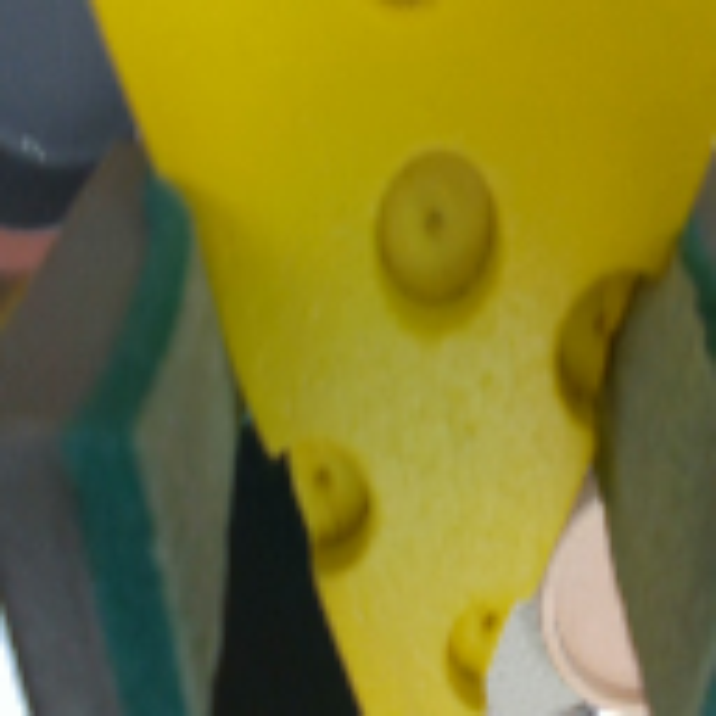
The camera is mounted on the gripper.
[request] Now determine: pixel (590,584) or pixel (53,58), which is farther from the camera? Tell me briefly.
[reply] Pixel (590,584) sits farther back.
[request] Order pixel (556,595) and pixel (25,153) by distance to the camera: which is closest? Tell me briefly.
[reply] Pixel (25,153), it seems.
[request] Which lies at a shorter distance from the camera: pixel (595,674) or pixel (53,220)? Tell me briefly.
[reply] Pixel (53,220), by the look of it.
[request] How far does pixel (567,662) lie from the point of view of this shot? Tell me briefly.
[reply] It's 43.1 centimeters away.
